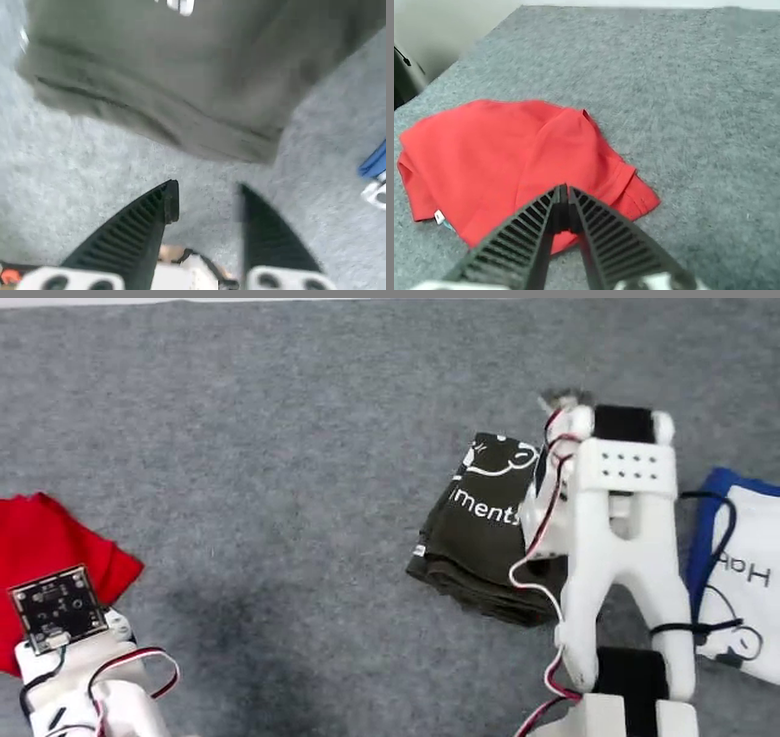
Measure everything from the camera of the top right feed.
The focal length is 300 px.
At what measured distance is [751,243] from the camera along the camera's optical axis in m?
0.216

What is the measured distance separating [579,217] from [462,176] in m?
0.181

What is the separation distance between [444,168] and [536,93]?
15.8 cm

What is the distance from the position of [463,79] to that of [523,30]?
13.8 cm

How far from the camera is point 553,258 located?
0.783ft

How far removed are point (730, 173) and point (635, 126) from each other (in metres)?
0.100

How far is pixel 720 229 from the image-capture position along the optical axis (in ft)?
0.744

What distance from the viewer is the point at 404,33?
0.829 metres

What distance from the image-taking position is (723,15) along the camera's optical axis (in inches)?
16.29

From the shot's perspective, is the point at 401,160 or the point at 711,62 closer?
the point at 401,160

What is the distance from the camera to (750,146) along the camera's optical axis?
0.268 m

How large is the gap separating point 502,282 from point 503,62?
0.423 metres

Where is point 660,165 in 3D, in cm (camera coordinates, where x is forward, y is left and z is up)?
(27.4, -6.7, -1.9)

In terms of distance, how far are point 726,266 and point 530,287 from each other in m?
0.178

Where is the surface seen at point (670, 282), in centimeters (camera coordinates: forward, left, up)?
(7.5, -2.1, -3.4)

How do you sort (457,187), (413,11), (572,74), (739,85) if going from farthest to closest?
(413,11)
(572,74)
(739,85)
(457,187)

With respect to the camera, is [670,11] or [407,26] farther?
[407,26]

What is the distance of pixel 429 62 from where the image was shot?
876mm

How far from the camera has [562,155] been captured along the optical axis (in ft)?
0.838

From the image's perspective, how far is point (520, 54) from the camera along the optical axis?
18.06 inches

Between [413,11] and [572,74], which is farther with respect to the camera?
[413,11]

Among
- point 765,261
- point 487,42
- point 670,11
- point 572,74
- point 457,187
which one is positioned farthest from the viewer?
point 487,42

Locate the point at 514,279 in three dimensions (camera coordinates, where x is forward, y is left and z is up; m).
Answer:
(0.078, 0.018, -0.035)
